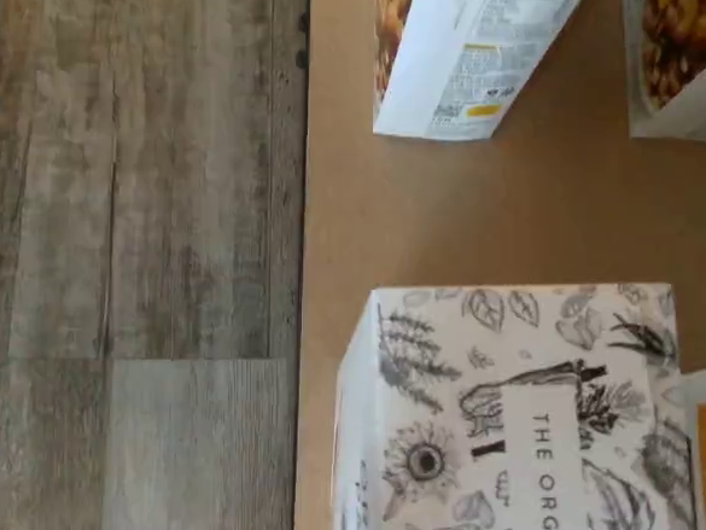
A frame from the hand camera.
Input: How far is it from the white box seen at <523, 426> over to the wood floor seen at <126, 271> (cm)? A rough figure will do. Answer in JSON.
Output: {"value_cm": 31}
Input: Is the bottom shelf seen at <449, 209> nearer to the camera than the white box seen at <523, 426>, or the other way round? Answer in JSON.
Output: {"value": "white box"}
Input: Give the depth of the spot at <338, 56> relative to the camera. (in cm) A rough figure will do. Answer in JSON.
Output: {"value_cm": 36}
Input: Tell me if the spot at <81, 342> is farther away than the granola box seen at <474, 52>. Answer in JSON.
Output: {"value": true}
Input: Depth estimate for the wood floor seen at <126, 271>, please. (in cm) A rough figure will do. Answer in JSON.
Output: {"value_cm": 40}
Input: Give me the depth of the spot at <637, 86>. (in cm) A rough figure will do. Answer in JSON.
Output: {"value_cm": 36}
